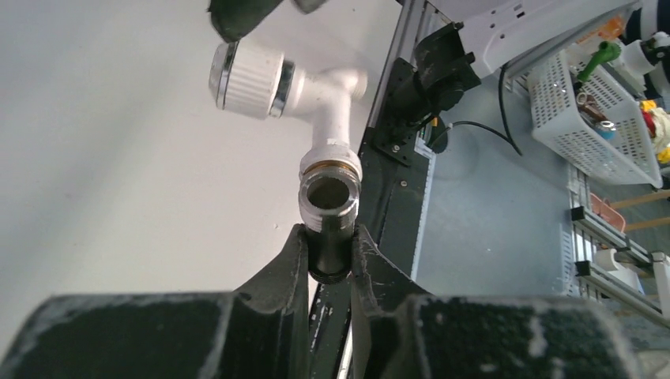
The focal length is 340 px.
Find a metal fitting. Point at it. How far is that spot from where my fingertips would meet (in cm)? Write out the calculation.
Where the fingertips would meet: at (333, 231), depth ≈ 14.9 cm
Metal fitting: at (329, 195), depth ≈ 13.0 cm
Forward = object depth − fingertip depth = 13.0 − 14.9 = -1.9 cm
Right of the fingertips ≈ -0.1 cm
Down from the fingertips ≈ -1.6 cm
Straight-line distance = √(forward² + right² + down²) = √((-1.9)² + (-0.1)² + (-1.6)²) = 2.5 cm
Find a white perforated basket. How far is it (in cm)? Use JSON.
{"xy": [617, 161], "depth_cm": 71.5}
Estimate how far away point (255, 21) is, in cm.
15.8
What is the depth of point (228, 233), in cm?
36.0
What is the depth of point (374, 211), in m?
0.460
